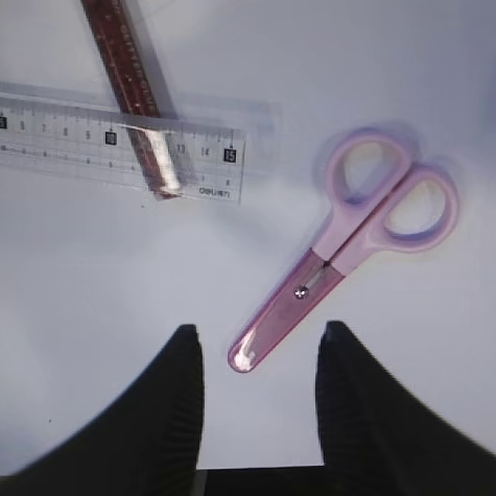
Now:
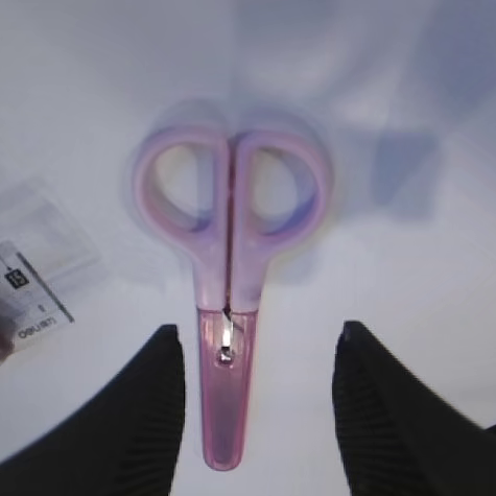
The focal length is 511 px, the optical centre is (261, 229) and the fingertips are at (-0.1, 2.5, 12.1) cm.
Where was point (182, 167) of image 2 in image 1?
[368, 159]
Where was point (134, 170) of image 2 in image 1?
[340, 143]
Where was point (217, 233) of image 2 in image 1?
[360, 212]
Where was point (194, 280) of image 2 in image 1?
[322, 229]
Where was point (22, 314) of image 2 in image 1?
[213, 178]
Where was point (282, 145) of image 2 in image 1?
[440, 188]
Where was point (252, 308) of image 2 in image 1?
[343, 272]
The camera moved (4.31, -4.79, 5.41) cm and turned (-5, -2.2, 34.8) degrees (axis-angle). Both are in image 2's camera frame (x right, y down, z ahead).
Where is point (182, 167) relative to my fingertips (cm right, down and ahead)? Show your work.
In image 1: (368, 159)
Lens distortion: small
Corrected for the turn = (368, 159) rotated by (5, 2.2, -34.8) degrees = (316, 59)
Parallax in x = 316 - 182 = 134 px
Pixels from centre = 316 - 261 = 55 px
Depth = (focal length × move right - pixels from centre × move ahead) / parallax = (511 × 4.31 - 55 × 5.41) / 134 = (2202.41 - 297.55) / 134 = 1904.86 / 134 = 14.2 cm
Right of the camera = (x - centre x) × depth / focal length = (182 - 261) × 14.2 / 511 = -2.2 cm
Down from the camera = (y - centre y) × depth / focal length = (167 - 229) × 14.2 / 511 = -1.7 cm
Offset = (right, down, depth) - fingertips = (-2.2, -1.7, 14.2) - (-0.1, 2.5, 12.1) = (-2.1, -4.2, 2.1) cm
Is that point where the fingertips would close? no
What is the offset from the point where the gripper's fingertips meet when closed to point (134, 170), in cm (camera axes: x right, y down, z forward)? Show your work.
In image 1: (340, 143)
Lens distortion: small
Corrected for the turn = (340, 143) rotated by (5, 2.2, -34.8) degrees = (283, 62)
Parallax in x = 283 - 134 = 149 px
Pixels from centre = 283 - 261 = 22 px
Depth = (focal length × move right - pixels from centre × move ahead) / parallax = (511 × 4.31 - 22 × 5.41) / 149 = (2202.41 - 119.02) / 149 = 2083.39 / 149 = 14.0 cm
Right of the camera = (x - centre x) × depth / focal length = (134 - 261) × 14.0 / 511 = -3.5 cm
Down from the camera = (y - centre y) × depth / focal length = (170 - 229) × 14.0 / 511 = -1.6 cm
Offset = (right, down, depth) - fingertips = (-3.5, -1.6, 14.0) - (-0.1, 2.5, 12.1) = (-3.4, -4.1, 1.9) cm
Is that point where the fingertips would close? no
